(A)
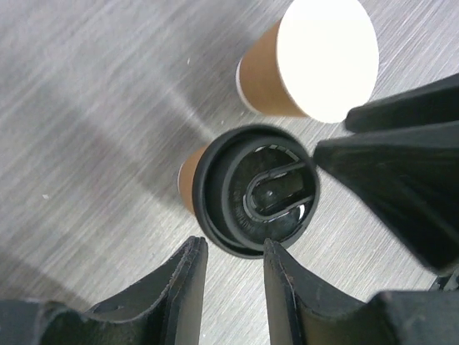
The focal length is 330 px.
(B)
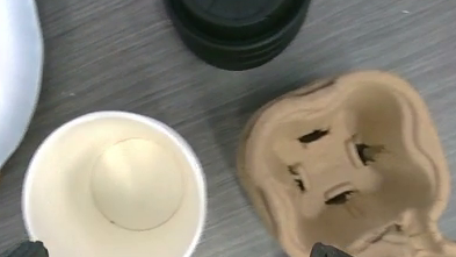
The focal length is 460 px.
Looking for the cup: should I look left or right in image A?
right
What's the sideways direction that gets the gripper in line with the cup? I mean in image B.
left
